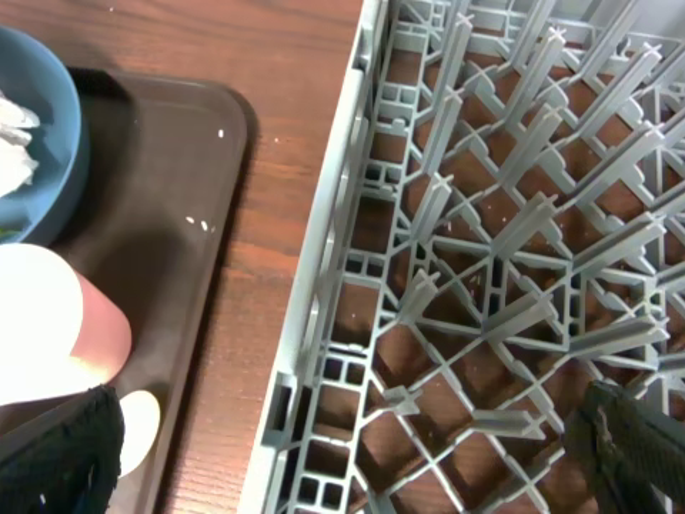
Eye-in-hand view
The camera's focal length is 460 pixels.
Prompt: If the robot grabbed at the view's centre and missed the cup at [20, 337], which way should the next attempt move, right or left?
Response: left

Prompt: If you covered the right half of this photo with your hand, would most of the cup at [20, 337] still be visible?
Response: yes

